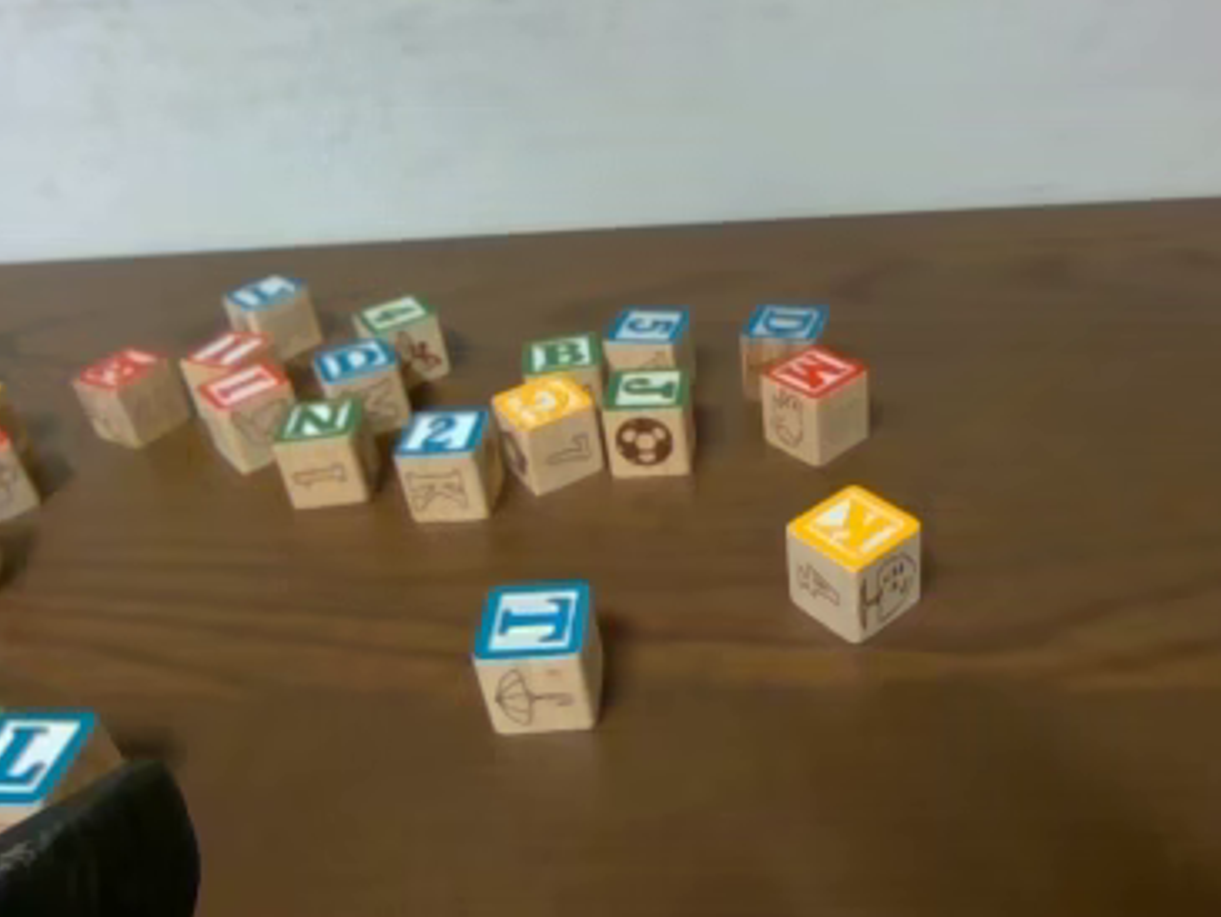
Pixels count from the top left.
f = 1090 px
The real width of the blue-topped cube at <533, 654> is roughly 35 millimeters.
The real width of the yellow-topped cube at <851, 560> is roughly 41 millimeters.
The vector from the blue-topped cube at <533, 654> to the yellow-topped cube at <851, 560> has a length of 94 millimeters.
